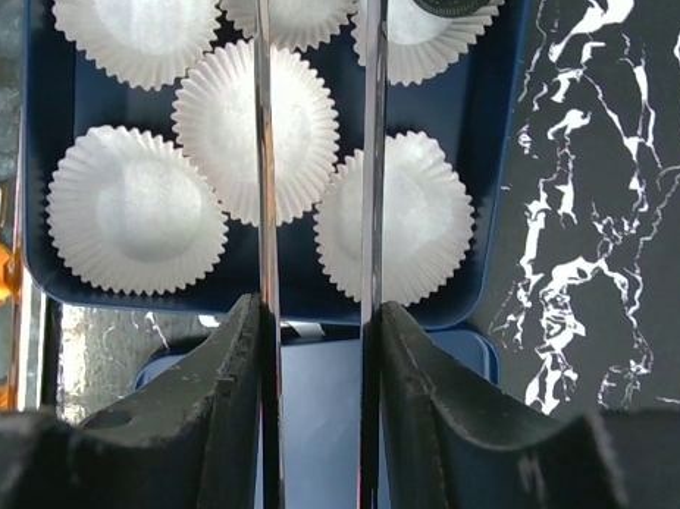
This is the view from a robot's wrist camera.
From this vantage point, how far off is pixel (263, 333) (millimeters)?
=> 118 millimeters
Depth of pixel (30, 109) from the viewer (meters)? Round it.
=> 0.21 meters
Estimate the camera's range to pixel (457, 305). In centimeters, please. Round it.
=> 25 centimeters
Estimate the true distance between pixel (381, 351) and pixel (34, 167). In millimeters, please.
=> 167 millimeters
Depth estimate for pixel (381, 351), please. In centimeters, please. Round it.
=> 12 centimeters
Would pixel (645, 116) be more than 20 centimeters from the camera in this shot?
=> yes
